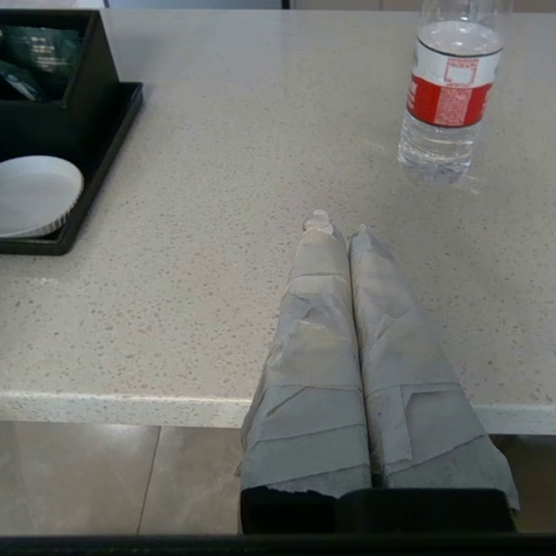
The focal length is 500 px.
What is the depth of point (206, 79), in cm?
56.0
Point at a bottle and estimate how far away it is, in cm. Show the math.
Pixel: (460, 39)
Opposite edges: (411, 83), (488, 95)
Apparent size = √((488 − 411)² + (95 − 83)²) = 78 px
Physical size ≈ 6.2 cm
Depth = focal length × physical size ÷ apparent size = 500 × 6.2 ÷ 78 = 39.7 cm
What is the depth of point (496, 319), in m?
0.350
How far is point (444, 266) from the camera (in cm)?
38.2
